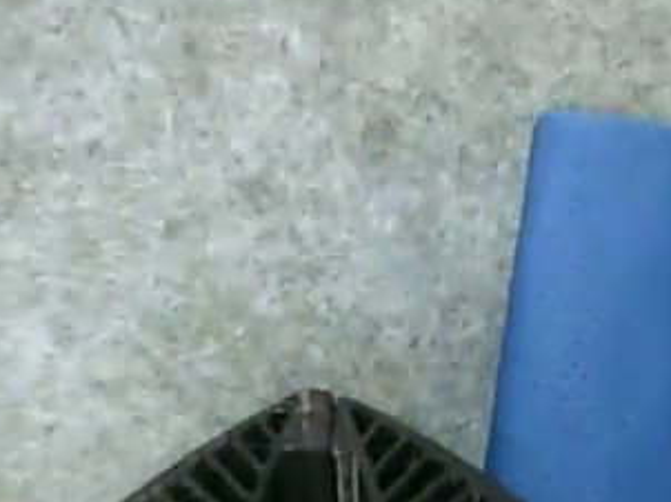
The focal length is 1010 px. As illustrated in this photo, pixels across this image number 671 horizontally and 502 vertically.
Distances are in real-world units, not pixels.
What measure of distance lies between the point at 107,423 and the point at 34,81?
0.04 meters

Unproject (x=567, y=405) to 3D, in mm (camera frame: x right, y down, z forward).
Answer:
(28, 19, 122)

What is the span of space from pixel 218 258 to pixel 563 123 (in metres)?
0.05

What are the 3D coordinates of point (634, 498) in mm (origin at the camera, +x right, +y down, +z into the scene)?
(36, 29, 120)

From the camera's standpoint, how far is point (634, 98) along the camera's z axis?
13.2 cm

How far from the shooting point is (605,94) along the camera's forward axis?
0.433 ft

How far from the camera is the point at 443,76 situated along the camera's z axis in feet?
0.43

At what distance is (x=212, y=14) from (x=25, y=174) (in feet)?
0.10

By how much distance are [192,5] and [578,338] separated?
2.55 inches

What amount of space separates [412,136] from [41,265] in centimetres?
4.9

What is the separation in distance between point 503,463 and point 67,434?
53 millimetres

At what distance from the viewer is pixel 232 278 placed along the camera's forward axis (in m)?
0.13

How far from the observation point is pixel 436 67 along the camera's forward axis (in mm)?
131

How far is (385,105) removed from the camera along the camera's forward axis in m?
0.13

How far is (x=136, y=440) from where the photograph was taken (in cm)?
12.4

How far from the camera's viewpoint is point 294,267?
5.00 inches

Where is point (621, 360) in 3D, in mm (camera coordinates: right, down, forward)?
(35, 13, 123)

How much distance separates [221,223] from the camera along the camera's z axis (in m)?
0.13
